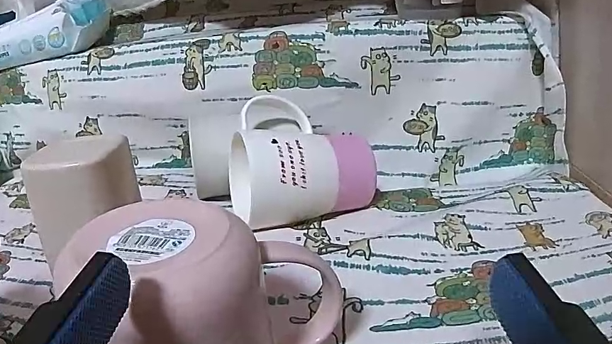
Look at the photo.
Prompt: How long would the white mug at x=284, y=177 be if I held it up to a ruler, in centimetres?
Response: 12.3

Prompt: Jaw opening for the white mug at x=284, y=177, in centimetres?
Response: 6.7

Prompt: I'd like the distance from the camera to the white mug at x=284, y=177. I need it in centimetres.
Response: 31.1

